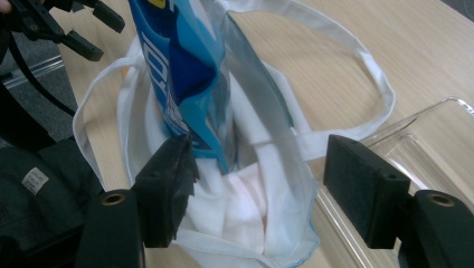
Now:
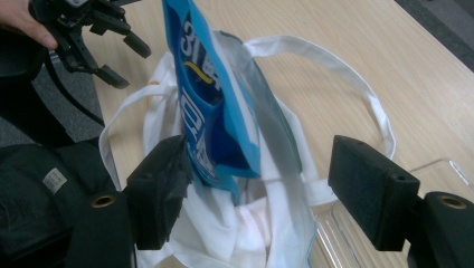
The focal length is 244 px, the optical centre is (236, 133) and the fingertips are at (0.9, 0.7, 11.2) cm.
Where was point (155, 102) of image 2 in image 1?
[129, 76]
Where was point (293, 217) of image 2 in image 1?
[290, 180]
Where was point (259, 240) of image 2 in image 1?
[254, 209]
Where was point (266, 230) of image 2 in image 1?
[261, 198]
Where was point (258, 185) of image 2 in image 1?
[248, 151]
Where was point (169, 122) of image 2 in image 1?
[144, 96]
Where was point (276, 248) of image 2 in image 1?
[274, 217]
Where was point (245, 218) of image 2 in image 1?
[235, 186]
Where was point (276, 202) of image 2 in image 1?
[269, 166]
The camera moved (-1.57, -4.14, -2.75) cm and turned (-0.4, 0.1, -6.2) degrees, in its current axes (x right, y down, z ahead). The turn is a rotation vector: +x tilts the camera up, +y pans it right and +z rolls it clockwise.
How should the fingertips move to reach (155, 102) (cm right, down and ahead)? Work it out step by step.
Same point in image 1: (129, 76)
Lens distortion: small
With the camera's turn undone = (129, 76) rotated by (0.4, -0.1, 6.2) degrees = (135, 63)
Parallax in y = 63 − 102 = -39 px
Pixels from centre = 63 − 133 = -70 px
Depth = (focal length × move down − pixels from centre × move ahead) ÷ parallax = (244 × (-4.14) − (-70) × (-2.75)) ÷ (-39) = (-1010.16 − 192.5) ÷ (-39) = -1202.66 ÷ (-39) = 30.8 cm
Right of the camera = (x − centre x) × depth ÷ focal length = (155 − 236) × 30.8 ÷ 244 = -10.2 cm
Down from the camera = (y − centre y) × depth ÷ focal length = (102 − 133) × 30.8 ÷ 244 = -3.9 cm
From the fingertips = (right, down, depth) − fingertips = (-10.2, -3.9, 30.8) − (0.9, 0.7, 11.2) = (-11.1, -4.6, 19.6) cm
If I closed now, would that point be between the fingertips? no
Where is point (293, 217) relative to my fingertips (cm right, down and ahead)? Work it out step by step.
Same point in image 1: (290, 180)
Lens distortion: small
With the camera's turn undone = (290, 180) rotated by (0.4, -0.1, 6.2) degrees = (284, 184)
Parallax in y = 184 − 217 = -33 px
Pixels from centre = 184 − 133 = 51 px
Depth = (focal length × move down − pixels from centre × move ahead) ÷ parallax = (244 × (-4.14) − 51 × (-2.75)) ÷ (-33) = (-1010.16 − (-140.25)) ÷ (-33) = -869.91 ÷ (-33) = 26.4 cm
Right of the camera = (x − centre x) × depth ÷ focal length = (293 − 236) × 26.4 ÷ 244 = 6.2 cm
Down from the camera = (y − centre y) × depth ÷ focal length = (217 − 133) × 26.4 ÷ 244 = 9.1 cm
From the fingertips = (right, down, depth) − fingertips = (6.2, 9.1, 26.4) − (0.9, 0.7, 11.2) = (5.3, 8.4, 15.2) cm
If I closed now, would that point be between the fingertips? no
